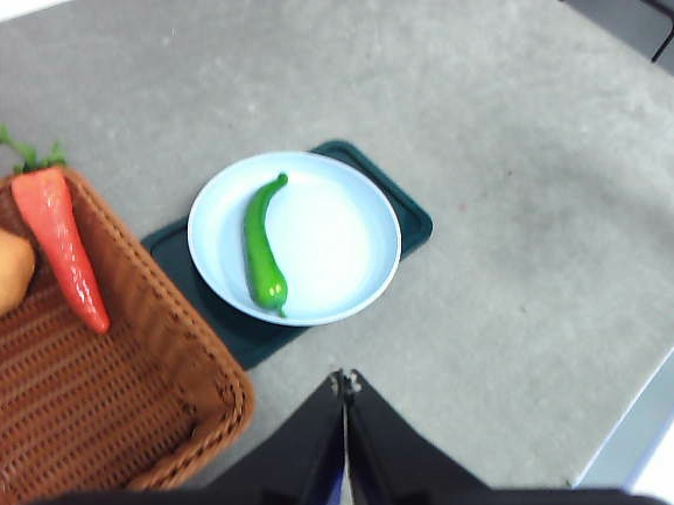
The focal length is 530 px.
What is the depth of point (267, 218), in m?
0.542
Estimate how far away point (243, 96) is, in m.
0.638
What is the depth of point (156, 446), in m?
0.396
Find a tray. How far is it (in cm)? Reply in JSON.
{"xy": [252, 338], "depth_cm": 46.5}
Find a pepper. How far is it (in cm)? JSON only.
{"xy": [268, 286], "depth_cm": 47.1}
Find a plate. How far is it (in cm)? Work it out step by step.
Location: (330, 224)
Edges: (188, 239), (400, 239)
Apparent size = 400 - 188 = 212 px
Physical size: about 20.4 cm
Distance from the camera = focal length * physical size / apparent size = 530 * 20.4 / 212 = 51.0 cm
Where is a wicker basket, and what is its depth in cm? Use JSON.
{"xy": [74, 408], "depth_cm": 40.4}
